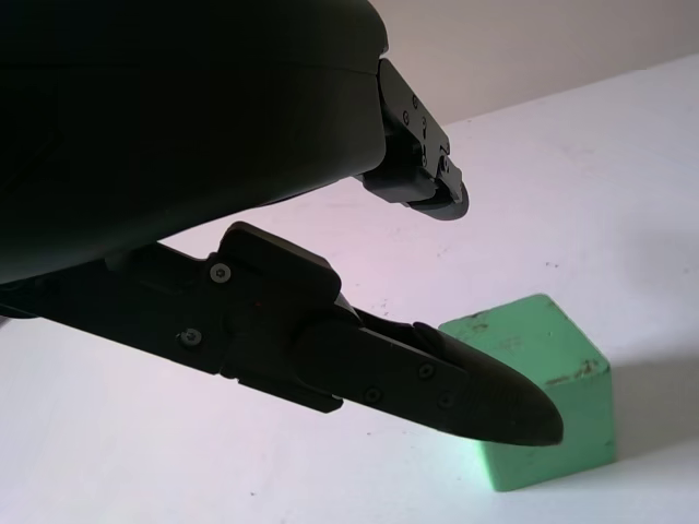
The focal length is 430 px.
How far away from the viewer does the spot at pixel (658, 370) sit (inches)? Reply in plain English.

Roughly 7.4 in from the viewpoint.

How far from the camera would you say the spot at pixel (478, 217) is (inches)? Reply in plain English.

Estimated at 13.2 in.

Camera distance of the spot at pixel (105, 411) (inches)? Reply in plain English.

12.0 in, roughly.

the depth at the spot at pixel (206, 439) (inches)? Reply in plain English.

It's about 9.9 in away.

